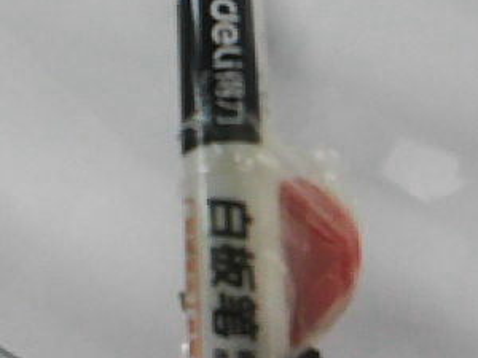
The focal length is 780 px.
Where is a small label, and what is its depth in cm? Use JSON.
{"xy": [215, 11], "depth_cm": 12.3}
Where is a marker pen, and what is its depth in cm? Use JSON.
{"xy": [236, 274], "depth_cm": 11.2}
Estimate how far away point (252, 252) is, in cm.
11.3
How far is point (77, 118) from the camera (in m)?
0.263
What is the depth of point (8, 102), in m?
0.269
